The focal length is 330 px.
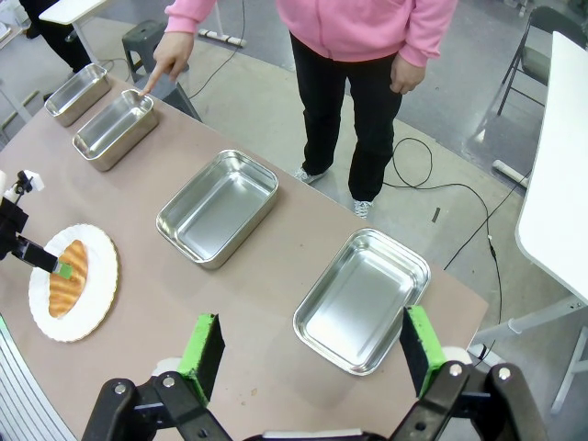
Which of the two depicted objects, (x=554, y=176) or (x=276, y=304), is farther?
(x=554, y=176)

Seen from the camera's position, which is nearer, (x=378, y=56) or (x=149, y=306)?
(x=149, y=306)

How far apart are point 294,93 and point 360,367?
1.87m

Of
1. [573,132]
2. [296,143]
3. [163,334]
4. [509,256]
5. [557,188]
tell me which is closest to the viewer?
[163,334]

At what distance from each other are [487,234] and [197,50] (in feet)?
7.89

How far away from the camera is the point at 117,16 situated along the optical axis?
280.8 cm

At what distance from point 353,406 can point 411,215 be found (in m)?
1.27

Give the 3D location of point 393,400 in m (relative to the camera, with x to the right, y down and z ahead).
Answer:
(0.137, 0.240, 0.402)

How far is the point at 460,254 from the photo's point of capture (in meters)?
1.43

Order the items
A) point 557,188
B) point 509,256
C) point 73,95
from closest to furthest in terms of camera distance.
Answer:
1. point 557,188
2. point 73,95
3. point 509,256

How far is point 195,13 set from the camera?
0.56 metres

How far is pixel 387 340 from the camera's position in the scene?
41.6 cm

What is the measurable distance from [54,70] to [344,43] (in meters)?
3.17

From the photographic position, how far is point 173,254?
0.52 metres

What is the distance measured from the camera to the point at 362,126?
3.537ft

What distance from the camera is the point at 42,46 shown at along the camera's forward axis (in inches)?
106.73

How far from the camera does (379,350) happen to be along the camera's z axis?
1.363 feet

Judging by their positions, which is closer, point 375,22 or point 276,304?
point 276,304

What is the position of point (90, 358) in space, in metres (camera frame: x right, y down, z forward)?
(-0.338, 0.218, 0.445)

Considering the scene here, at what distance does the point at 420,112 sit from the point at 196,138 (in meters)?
1.64

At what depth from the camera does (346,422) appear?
0.40m

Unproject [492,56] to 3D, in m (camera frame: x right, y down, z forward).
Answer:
(1.640, -1.412, 2.130)

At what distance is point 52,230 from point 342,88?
3.113 feet
